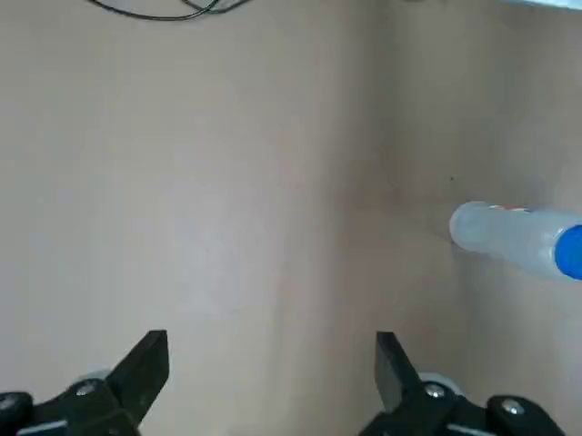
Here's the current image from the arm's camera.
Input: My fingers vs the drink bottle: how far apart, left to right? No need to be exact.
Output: It comes to 29 cm right.
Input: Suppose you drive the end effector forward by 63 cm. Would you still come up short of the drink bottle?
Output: Nope.
